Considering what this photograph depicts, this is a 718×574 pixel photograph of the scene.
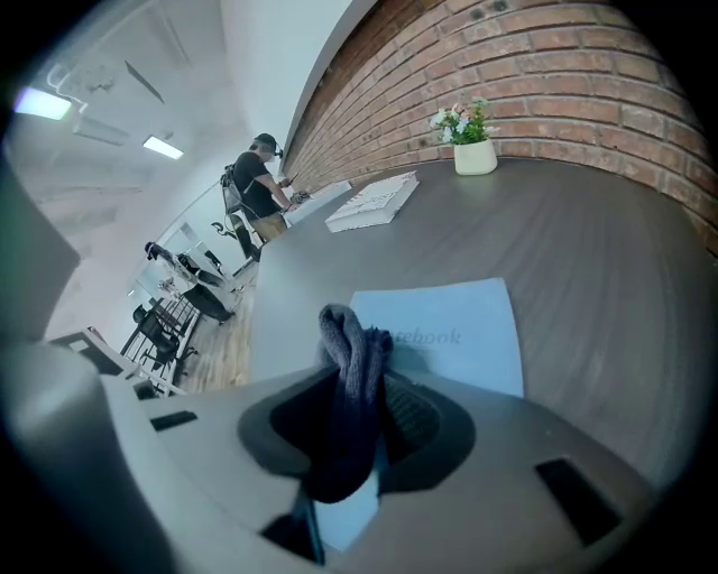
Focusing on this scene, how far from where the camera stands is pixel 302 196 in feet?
5.00

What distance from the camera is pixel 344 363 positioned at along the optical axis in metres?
0.09

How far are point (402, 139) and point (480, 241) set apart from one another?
774 millimetres

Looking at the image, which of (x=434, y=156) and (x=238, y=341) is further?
(x=238, y=341)

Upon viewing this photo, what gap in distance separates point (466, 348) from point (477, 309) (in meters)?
0.03

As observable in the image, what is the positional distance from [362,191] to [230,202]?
4.158 feet

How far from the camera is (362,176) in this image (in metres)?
1.11

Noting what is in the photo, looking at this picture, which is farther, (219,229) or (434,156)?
(219,229)

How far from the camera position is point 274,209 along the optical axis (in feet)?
4.29

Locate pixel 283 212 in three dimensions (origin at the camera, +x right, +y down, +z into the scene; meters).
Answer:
(-0.669, -0.631, 1.368)

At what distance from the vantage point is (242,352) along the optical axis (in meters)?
1.51

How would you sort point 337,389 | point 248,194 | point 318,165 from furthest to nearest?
1. point 318,165
2. point 248,194
3. point 337,389

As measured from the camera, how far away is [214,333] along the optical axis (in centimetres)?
223.1

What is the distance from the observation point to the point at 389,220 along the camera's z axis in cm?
32.3

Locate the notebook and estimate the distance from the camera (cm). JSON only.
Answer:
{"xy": [460, 331], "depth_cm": 11.3}

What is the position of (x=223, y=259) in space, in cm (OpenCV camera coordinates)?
(-348.5, -61.5, 368.2)

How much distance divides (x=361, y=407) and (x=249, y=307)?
266.9 cm

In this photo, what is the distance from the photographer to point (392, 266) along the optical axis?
0.727ft

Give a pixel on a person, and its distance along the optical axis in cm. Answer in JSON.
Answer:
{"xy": [264, 179], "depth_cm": 111.6}
